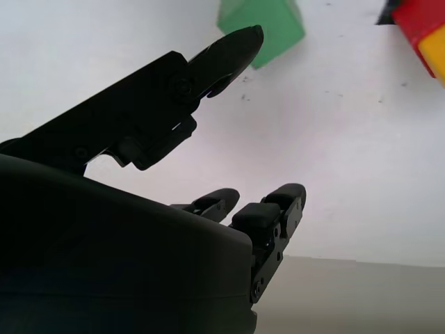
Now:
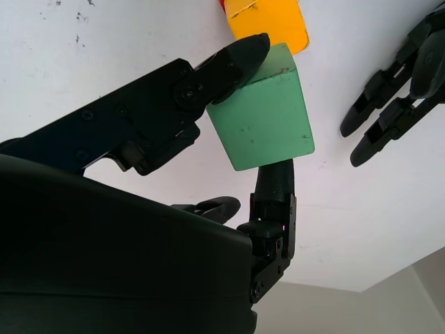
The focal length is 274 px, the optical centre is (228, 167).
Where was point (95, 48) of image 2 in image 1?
[260, 97]
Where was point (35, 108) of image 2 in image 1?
[208, 152]
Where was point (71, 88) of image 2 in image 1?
[238, 132]
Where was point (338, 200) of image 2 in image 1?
out of view
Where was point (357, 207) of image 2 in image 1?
out of view
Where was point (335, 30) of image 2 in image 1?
out of view
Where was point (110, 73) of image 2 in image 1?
[272, 114]
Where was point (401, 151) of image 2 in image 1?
out of view
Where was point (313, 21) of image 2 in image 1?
out of view
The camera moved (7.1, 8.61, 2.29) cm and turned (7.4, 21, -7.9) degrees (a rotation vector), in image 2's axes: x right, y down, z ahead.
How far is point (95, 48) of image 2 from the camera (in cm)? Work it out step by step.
Match in image 1: (260, 97)
Lens distortion: small
Without the rotation = (260, 97) rotated by (-7.4, -21, 7.9) degrees = (166, 131)
Shift in y = 131 - 48 = 83 px
Pixels from centre = 131 - 167 = -36 px
Depth = (focal length × move down - pixels from centre × move ahead) / shift = (274 × 8.61 - (-36) × 2.29) / 83 = (2359.14 - (-82.44)) / 83 = 2441.58 / 83 = 29.4 cm
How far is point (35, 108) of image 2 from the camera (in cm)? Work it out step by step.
Match in image 1: (208, 152)
Lens distortion: small
Without the rotation = (208, 152) rotated by (-7.4, -21, 7.9) degrees = (99, 178)
Shift in y = 178 - 108 = 70 px
Pixels from centre = 178 - 167 = 11 px
Depth = (focal length × move down - pixels from centre × move ahead) / shift = (274 × 8.61 - 11 × 2.29) / 70 = (2359.14 - 25.19) / 70 = 2333.95 / 70 = 33.3 cm
